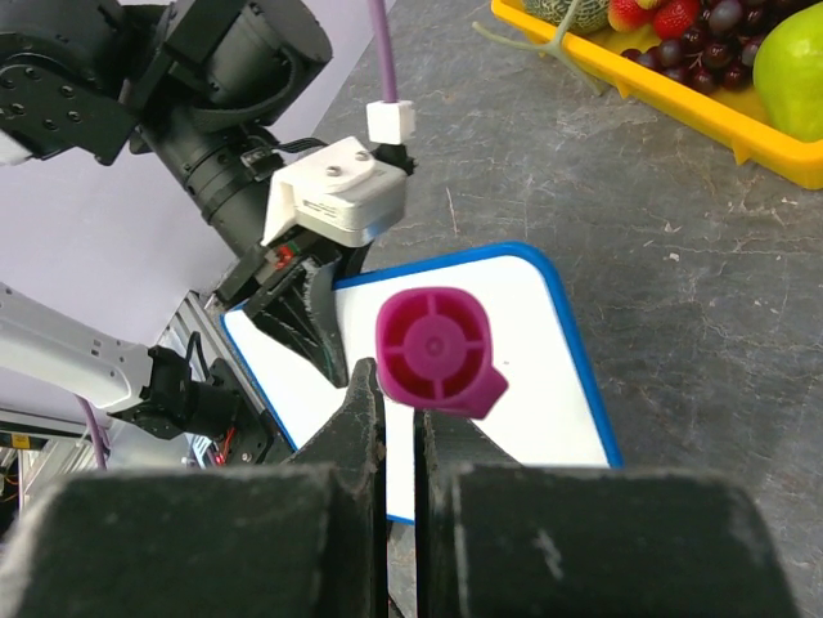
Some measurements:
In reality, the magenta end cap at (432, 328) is 19 mm wide.
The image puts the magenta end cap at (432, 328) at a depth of 84 mm.
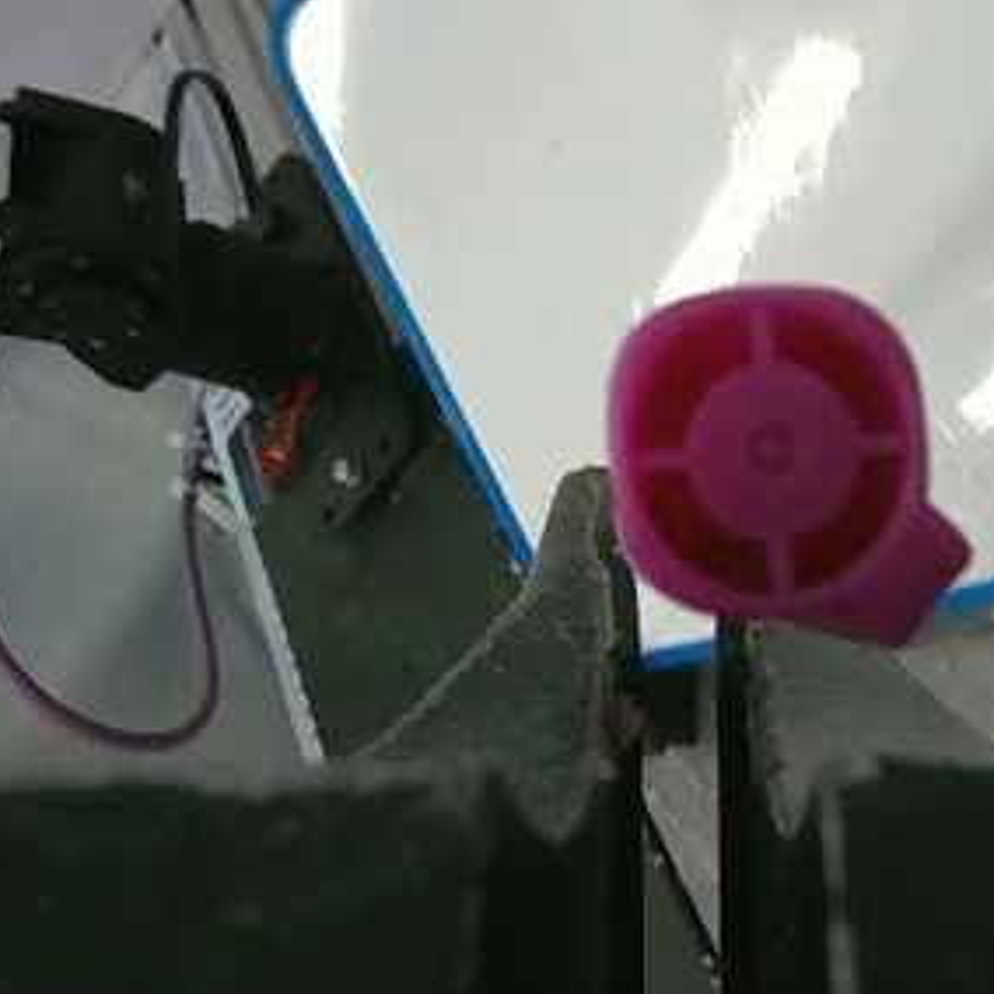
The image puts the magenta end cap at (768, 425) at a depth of 80 mm.
